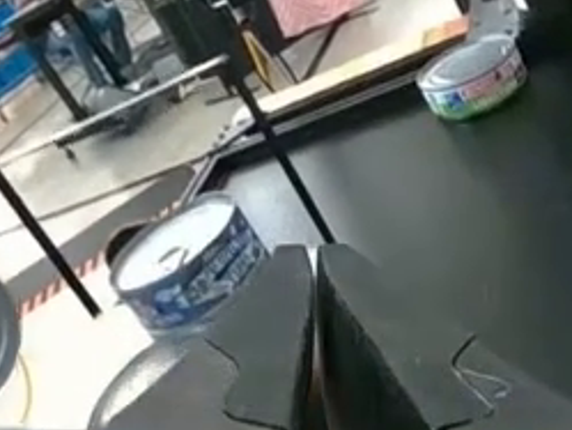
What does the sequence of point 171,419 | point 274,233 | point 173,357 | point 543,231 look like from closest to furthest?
point 171,419 → point 173,357 → point 543,231 → point 274,233

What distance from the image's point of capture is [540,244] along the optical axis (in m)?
0.439

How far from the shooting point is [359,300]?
0.283 ft

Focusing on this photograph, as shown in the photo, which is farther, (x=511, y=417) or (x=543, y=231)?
(x=543, y=231)

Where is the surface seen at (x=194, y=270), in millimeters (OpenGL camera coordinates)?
(-49, -28, -391)

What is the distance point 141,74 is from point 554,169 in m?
4.497

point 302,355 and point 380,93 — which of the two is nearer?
point 302,355

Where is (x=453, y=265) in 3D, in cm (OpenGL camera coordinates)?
(10.1, -3.0, -46.4)

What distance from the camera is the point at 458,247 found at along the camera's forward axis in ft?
1.564

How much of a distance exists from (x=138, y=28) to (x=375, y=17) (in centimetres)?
183.9

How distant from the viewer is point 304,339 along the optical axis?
0.076 meters

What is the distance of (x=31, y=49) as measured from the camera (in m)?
4.247

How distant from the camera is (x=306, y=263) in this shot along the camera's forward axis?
0.322 feet

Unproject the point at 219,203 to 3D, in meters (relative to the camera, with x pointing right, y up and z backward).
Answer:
(-0.040, 0.007, -0.436)

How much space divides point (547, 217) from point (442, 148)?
5.87 inches

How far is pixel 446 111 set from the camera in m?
0.614

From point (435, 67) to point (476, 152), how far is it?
0.115m

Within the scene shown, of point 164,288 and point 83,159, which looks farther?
point 83,159

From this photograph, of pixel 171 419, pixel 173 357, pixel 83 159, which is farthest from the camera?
pixel 83 159

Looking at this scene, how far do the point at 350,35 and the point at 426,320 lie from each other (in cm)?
378.7

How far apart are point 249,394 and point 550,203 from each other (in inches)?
17.01

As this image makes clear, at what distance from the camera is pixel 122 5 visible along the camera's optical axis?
483.2 cm

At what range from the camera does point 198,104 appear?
13.706ft
